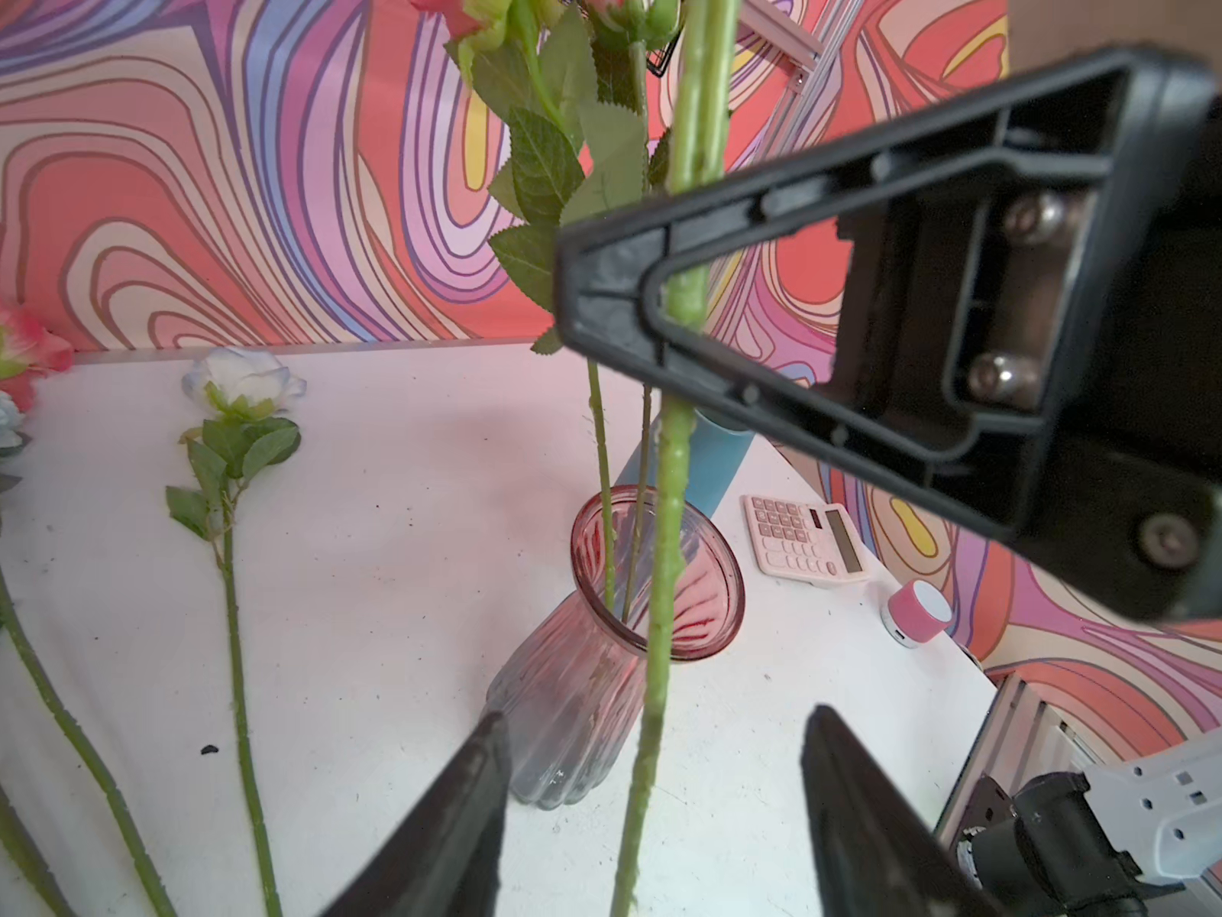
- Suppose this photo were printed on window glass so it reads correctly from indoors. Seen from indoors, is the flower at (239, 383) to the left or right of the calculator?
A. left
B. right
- A
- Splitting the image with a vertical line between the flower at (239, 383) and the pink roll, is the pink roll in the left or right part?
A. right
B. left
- A
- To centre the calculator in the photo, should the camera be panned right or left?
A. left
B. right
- B
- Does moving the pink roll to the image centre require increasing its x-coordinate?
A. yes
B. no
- B
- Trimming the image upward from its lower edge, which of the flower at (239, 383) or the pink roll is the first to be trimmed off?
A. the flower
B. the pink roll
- B
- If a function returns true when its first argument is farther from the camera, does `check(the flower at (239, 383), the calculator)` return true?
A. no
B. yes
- A
